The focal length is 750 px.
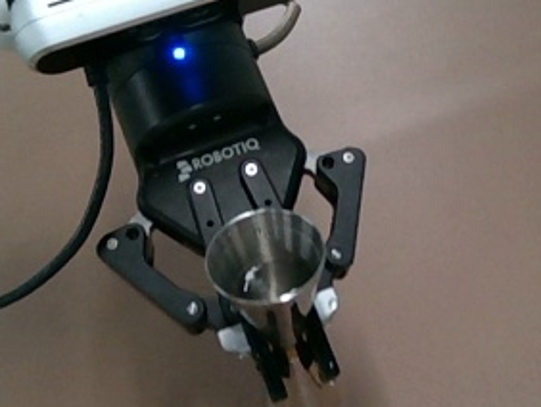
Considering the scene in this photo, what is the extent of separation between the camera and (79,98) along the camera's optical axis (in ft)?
2.47

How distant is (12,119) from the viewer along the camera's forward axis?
2.498 ft

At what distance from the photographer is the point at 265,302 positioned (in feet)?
0.91

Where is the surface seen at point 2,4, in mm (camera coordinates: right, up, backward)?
(-109, 81, -314)

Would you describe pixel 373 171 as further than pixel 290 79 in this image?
No

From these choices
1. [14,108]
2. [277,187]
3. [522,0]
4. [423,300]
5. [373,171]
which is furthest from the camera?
[14,108]

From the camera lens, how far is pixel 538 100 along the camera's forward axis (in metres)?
0.57

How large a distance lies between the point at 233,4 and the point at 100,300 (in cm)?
30.4

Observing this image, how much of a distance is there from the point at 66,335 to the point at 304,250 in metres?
0.32

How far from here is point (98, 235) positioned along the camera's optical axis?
23.80 inches

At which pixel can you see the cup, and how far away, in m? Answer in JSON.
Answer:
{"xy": [265, 250], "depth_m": 0.287}

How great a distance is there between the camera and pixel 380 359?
45.2 centimetres

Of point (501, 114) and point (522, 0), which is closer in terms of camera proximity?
point (501, 114)

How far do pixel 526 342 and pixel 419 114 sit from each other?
0.23 m

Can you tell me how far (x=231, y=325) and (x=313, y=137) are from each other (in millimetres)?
329

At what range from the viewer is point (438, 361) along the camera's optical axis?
43.9 cm

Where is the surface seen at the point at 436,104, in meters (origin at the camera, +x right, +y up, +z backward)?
(0.134, 0.079, -0.598)

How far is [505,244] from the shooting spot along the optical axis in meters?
0.48
